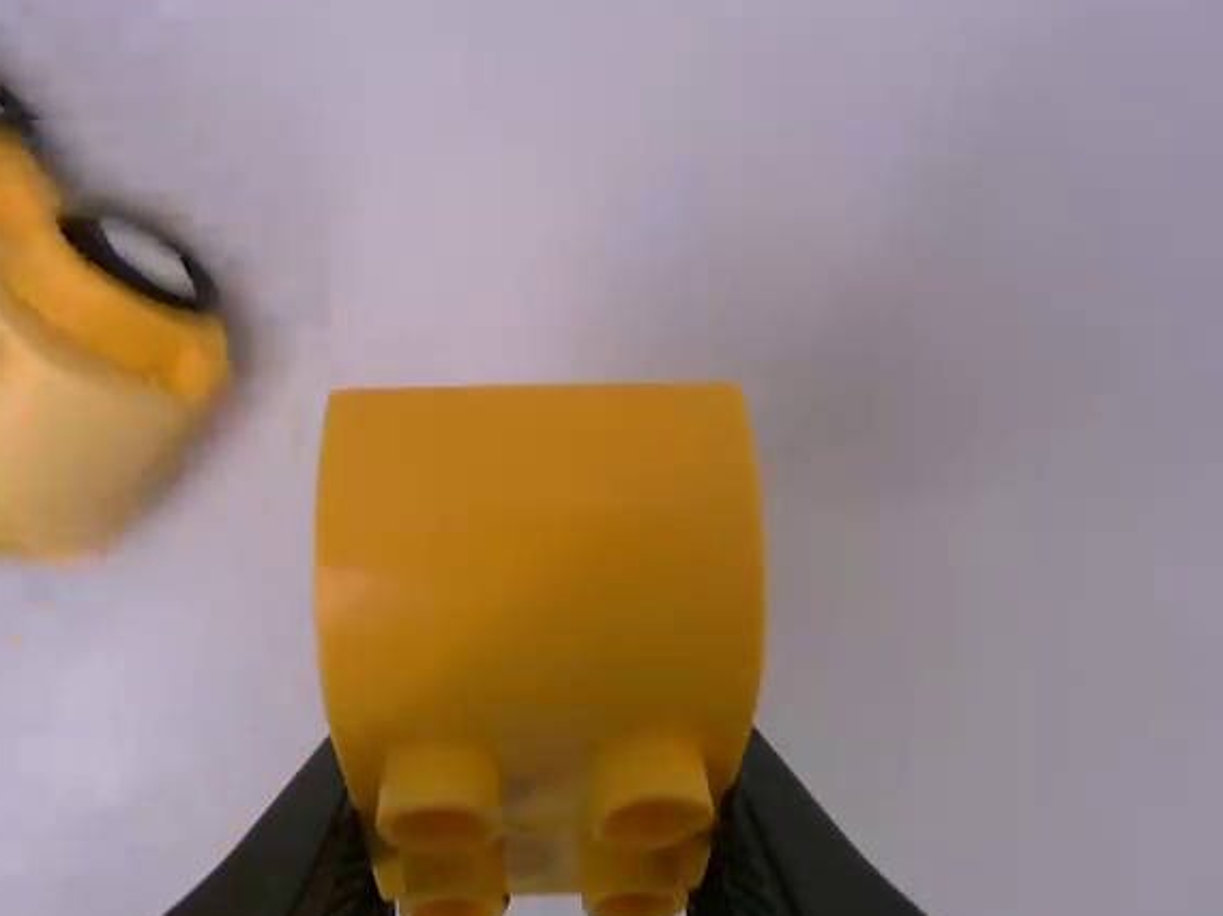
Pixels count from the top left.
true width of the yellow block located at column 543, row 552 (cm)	3.4
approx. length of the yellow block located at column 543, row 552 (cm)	4.8
